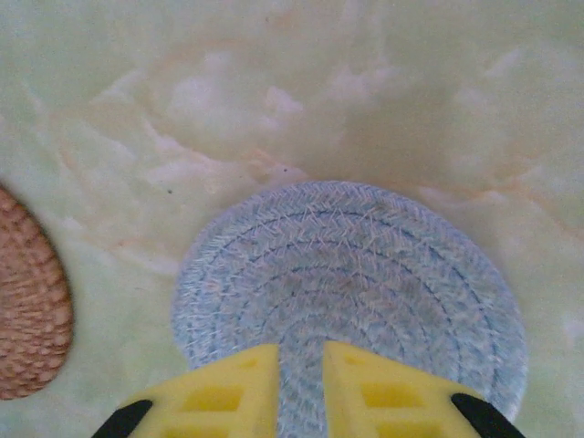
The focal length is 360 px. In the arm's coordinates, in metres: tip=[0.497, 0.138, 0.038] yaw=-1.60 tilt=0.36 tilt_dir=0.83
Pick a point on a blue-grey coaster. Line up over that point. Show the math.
Blue-grey coaster: pixel (346, 273)
Where the gripper would land: (316, 326)
Gap right in the picture ~ 0.008 m
Gap up in the picture ~ 0.018 m
Picture right, in the arm's axes = (cos(yaw), sin(yaw)) = (cos(-1.60), sin(-1.60)) = (-0.029, -1.000)
Picture up, in the arm's axes = (-sin(yaw), cos(yaw)) = (1.000, -0.029)
Move = gap right * picture right + gap up * picture up = 0.008 * (-0.029, -1.000) + 0.018 * (1.000, -0.029) = (0.018, -0.009) m
Target = tip + move = (0.497, 0.138) + (0.018, -0.009) = (0.515, 0.129) m
Length of the move = sqrt(0.018**2 + (-0.009)**2) = 0.02012 m
Already lined up (within 0.02 m)? 0.02012 >= 0.02, so no
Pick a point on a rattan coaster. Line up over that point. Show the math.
Rattan coaster: pixel (27, 309)
Where the gripper would land: (316, 326)
Gap right in the picture ~ -0.118 m
Gap up in the picture ~ -0.005 m (measured parallel to the ground, though from here the point appears above the landing spot)
Picture right, in the arm's axes = (cos(yaw), sin(yaw)) = (cos(-1.60), sin(-1.60)) = (-0.029, -1.000)
Picture up, in the arm's axes = (-sin(yaw), cos(yaw)) = (1.000, -0.029)
Move = gap right * picture right + gap up * picture up = -0.118 * (-0.029, -1.000) + (-0.005) * (1.000, -0.029) = (-0.002, 0.118) m
Target = tip + move = (0.497, 0.138) + (-0.002, 0.118) = (0.495, 0.256) m
Length of the move = sqrt((-0.002)**2 + 0.118**2) = 0.118 m
Already lined up (within 0.02 m)? 0.118 >= 0.02, so no
